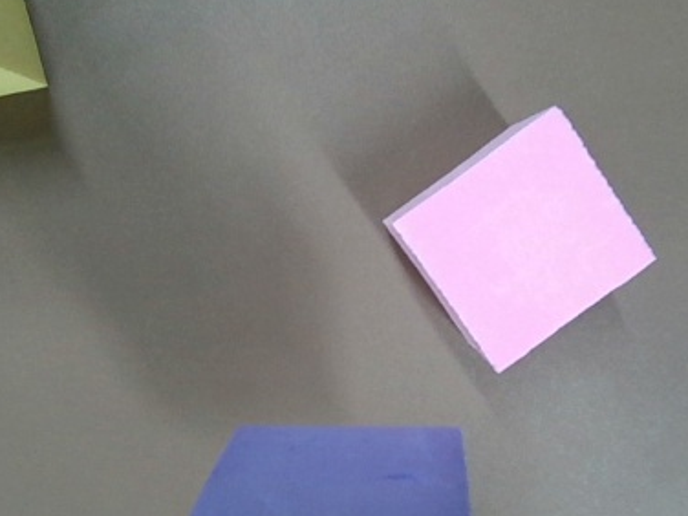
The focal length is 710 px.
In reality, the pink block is 6.4 cm wide.
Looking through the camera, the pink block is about 22.4 cm away.
